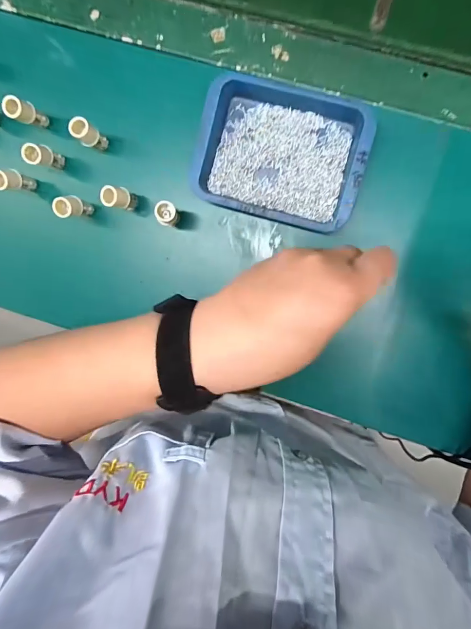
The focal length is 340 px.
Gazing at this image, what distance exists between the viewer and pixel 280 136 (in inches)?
12.50

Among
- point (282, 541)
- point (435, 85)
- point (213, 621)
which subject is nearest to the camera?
point (213, 621)

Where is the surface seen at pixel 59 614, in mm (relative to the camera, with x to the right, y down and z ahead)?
(-74, 126, 157)

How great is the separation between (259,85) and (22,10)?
0.259 meters

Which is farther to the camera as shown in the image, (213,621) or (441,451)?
(441,451)

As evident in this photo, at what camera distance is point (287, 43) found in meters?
0.308

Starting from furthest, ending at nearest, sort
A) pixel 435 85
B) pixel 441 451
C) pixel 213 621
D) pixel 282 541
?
pixel 441 451, pixel 435 85, pixel 282 541, pixel 213 621

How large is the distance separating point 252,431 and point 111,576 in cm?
12.1

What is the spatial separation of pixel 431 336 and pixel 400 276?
0.070 meters

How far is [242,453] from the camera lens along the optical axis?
229mm

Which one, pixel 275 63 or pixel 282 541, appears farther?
pixel 275 63

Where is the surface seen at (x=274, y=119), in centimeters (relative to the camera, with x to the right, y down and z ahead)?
(3.9, -19.1, 31.7)

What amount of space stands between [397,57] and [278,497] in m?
0.389

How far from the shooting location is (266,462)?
22.7 cm

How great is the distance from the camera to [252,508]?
0.198 m

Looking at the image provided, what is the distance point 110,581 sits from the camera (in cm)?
16.7

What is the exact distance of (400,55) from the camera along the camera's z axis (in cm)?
30.0

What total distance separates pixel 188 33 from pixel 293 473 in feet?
1.325

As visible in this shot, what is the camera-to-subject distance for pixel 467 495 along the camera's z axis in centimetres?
33.4

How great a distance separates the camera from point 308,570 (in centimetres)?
18.8

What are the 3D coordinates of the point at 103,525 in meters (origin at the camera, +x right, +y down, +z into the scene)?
(-0.066, 0.106, 0.183)

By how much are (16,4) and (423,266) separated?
1.621ft
